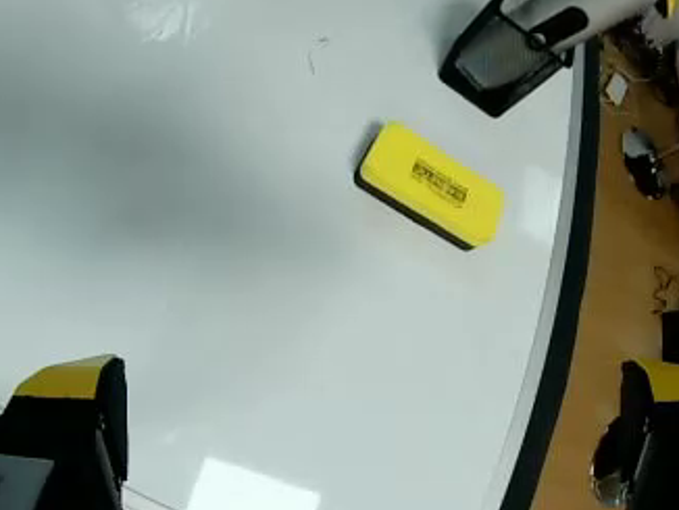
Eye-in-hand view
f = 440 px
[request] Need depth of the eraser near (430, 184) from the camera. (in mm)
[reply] about 304 mm
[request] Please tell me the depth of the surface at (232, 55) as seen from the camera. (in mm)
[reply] about 304 mm
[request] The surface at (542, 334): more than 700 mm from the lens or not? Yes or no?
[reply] no
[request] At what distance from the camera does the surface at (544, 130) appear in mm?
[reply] about 389 mm
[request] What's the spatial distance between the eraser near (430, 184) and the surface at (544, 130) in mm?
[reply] about 178 mm
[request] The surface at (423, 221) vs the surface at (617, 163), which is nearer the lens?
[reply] the surface at (423, 221)
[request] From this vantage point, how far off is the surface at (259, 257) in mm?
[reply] about 279 mm
